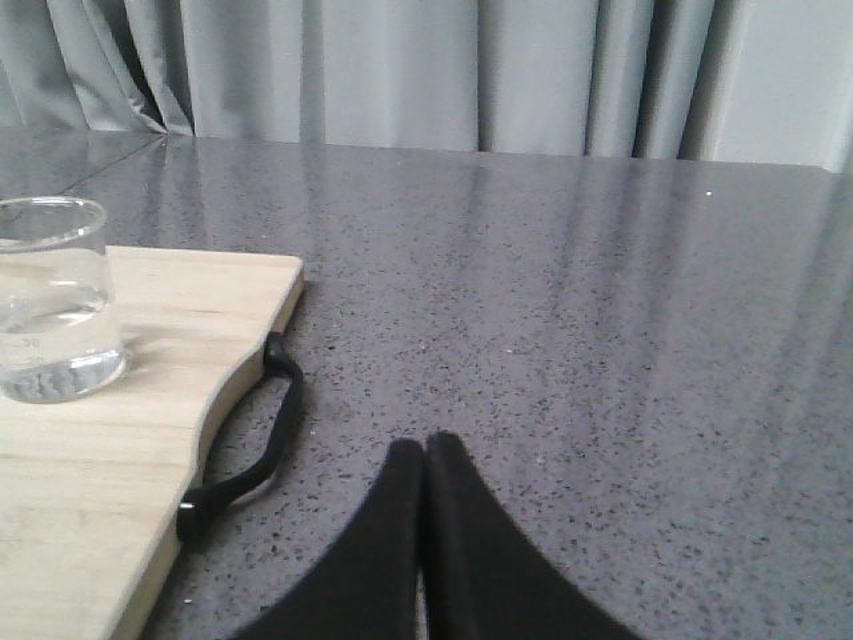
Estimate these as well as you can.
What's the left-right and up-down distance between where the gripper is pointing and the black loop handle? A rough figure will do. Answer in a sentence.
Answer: Shift 7 cm left and 5 cm down.
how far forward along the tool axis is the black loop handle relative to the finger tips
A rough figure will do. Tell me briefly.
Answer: About 7 cm, forward only.
